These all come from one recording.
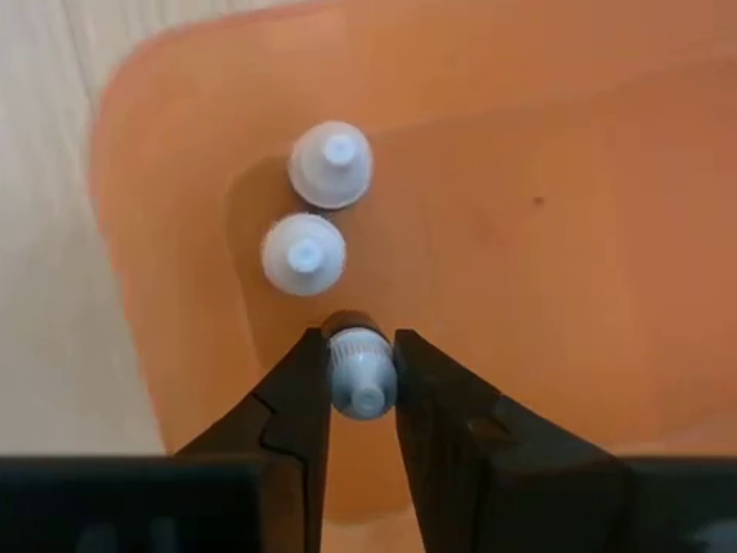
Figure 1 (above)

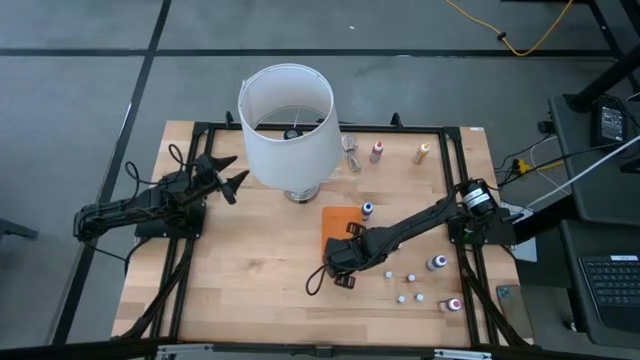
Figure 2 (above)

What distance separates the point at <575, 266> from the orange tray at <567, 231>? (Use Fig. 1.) 0.011 metres
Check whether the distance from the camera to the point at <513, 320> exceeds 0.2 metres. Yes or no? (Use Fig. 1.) no
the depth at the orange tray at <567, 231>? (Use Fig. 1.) 0.149 metres
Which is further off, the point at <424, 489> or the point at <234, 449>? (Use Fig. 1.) the point at <424, 489>
